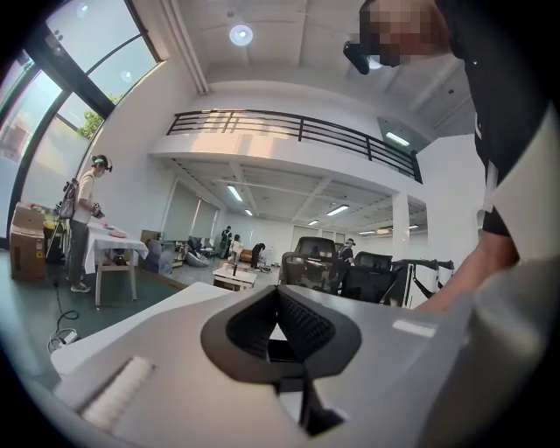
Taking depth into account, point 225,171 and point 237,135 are 4.0 ft apart.
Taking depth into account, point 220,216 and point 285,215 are 9.2 ft apart.
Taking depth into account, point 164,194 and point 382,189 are 17.2 ft apart.
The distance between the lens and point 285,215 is 17.6 ft.
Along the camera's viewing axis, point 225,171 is 10.1 ft out.
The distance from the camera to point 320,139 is 7.7 ft.
